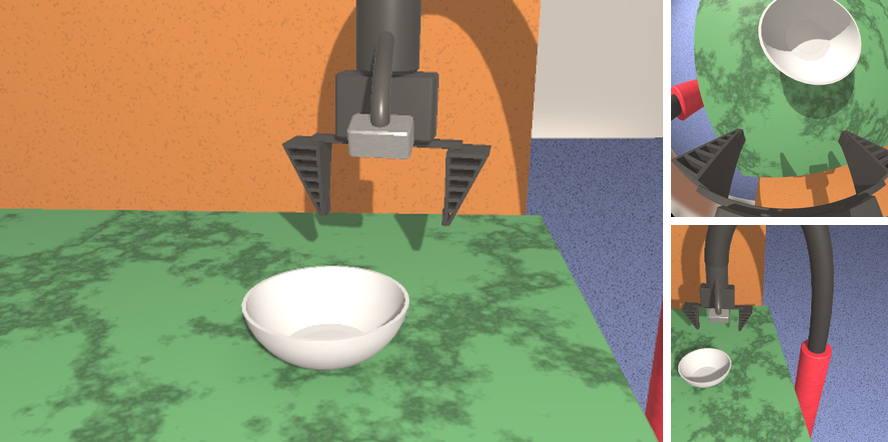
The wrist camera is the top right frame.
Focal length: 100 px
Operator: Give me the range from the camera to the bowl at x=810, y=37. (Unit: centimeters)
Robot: Its depth is about 10.8 cm.
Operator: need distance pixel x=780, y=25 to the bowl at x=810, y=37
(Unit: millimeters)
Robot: approx 45 mm
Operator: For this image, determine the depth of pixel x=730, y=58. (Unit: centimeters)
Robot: I'd say 12.7 cm.
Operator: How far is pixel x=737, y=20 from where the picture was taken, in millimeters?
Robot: Roughly 101 mm from the viewpoint.
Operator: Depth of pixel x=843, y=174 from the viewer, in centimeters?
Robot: Estimated at 32.7 cm.
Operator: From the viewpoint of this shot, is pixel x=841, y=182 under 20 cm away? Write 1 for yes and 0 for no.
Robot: 0
